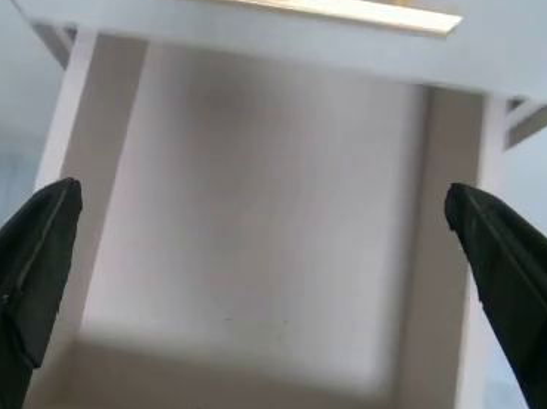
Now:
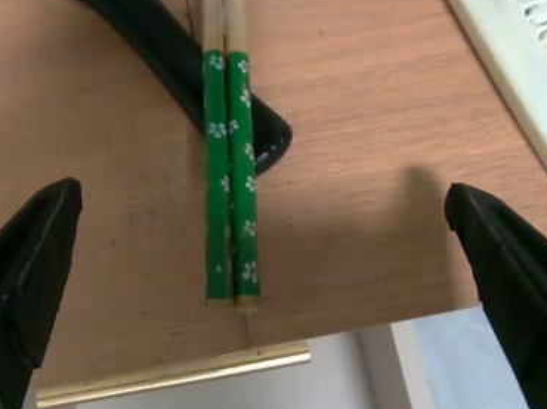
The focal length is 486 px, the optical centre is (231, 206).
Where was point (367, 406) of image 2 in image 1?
[397, 253]
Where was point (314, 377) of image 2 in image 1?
[356, 206]
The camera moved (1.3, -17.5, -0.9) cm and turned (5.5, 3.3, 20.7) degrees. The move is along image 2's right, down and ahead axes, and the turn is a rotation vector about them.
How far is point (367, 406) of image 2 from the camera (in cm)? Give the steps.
Match in image 1: (397, 253)
Lens distortion: small
Without the rotation = (397, 253) rotated by (-5.5, -3.3, -20.7) degrees = (382, 242)
Disparity in y = 242 - 406 = -164 px
Pixels from centre = 242 - 206 = 36 px
Depth = (focal length * move down - pixels from centre * move ahead) / disparity = (486 * (-17.5) - 36 * (-0.9)) / (-164) = (-8505 - (-32.4)) / (-164) = -8472.6 / (-164) = 51.7 cm
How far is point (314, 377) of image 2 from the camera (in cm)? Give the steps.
Match in image 1: (356, 206)
Lens distortion: small
Without the rotation = (356, 206) rotated by (-5.5, -3.3, -20.7) degrees = (328, 213)
Disparity in y = 213 - 377 = -164 px
Pixels from centre = 213 - 206 = 7 px
Depth = (focal length * move down - pixels from centre * move ahead) / disparity = (486 * (-17.5) - 7 * (-0.9)) / (-164) = (-8505 - (-6.3)) / (-164) = -8498.7 / (-164) = 51.8 cm
